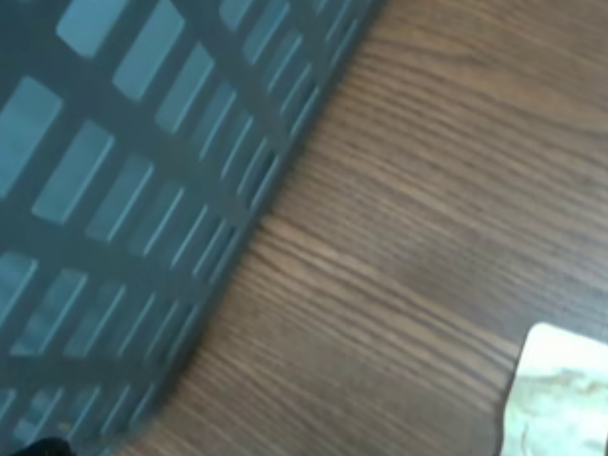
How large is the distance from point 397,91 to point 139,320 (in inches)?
6.74

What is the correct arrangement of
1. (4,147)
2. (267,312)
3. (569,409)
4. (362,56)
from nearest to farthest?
1. (4,147)
2. (569,409)
3. (267,312)
4. (362,56)

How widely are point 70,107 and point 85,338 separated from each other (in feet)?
0.28

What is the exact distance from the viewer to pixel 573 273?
0.28m

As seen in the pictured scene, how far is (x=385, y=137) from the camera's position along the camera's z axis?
324mm

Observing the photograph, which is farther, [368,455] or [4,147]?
[368,455]

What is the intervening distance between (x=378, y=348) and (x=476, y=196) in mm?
87

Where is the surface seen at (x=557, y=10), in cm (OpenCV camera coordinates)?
(13.0, -11.2, 31.7)

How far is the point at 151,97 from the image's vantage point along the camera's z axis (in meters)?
0.18

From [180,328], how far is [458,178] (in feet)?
0.48

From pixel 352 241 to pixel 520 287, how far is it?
0.275 feet

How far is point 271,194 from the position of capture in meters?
0.31

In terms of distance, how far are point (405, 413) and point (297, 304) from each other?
0.07 m

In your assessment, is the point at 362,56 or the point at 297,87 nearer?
the point at 297,87

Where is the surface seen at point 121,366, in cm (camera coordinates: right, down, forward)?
(-6.7, 5.2, 25.1)

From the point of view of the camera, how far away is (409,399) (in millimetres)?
289

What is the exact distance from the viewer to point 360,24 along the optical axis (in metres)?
0.31

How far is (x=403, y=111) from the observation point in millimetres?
325

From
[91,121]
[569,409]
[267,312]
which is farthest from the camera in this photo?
[267,312]

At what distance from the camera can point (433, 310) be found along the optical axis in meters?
0.30

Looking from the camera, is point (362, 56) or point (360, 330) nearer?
point (360, 330)

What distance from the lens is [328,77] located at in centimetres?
29.5

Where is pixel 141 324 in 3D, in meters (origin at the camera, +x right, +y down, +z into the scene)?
(-0.059, 0.036, 0.249)
